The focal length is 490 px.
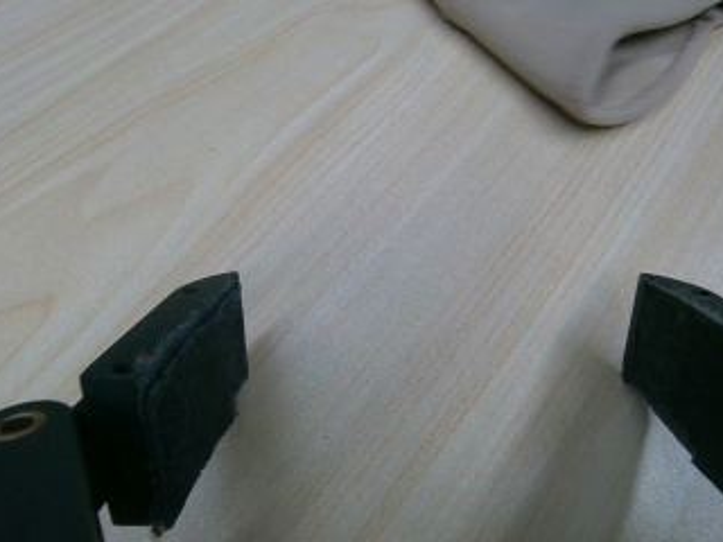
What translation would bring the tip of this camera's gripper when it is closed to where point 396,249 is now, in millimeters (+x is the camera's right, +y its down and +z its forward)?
(-8, -13, 6)

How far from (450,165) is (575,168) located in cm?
3.3

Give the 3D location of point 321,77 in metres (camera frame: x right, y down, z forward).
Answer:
(-0.012, -0.057, 0.147)

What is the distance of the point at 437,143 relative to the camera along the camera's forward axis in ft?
0.436

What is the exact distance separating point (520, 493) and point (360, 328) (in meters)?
0.046

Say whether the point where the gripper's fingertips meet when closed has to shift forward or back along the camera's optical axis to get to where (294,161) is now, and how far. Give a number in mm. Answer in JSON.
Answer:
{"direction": "forward", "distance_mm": 20}

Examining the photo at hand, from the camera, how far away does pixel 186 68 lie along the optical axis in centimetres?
15.1

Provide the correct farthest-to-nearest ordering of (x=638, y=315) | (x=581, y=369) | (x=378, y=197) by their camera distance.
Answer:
(x=378, y=197) → (x=581, y=369) → (x=638, y=315)

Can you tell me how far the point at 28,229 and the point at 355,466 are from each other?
10.0cm

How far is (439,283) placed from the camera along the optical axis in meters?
0.114

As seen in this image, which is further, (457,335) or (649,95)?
(649,95)

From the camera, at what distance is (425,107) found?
0.457 feet

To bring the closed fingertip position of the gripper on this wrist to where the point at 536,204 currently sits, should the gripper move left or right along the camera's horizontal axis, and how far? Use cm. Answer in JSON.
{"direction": "right", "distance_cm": 2.8}

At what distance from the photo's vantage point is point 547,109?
5.39 inches

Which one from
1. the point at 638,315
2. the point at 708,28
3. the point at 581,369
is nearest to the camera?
the point at 638,315

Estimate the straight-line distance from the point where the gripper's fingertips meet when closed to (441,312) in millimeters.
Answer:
3

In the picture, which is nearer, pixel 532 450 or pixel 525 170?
pixel 532 450

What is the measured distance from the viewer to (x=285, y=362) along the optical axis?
107mm

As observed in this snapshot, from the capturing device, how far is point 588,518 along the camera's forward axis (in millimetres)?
89

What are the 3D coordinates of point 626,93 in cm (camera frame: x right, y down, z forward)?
(7.8, -5.2, 13.9)

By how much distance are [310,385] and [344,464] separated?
18mm

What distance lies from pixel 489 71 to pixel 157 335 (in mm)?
122

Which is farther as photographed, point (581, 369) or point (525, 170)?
point (525, 170)

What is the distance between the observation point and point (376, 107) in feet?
0.460

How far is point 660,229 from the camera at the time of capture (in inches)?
4.59

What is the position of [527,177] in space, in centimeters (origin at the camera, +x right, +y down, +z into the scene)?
(4.4, -2.5, 12.6)
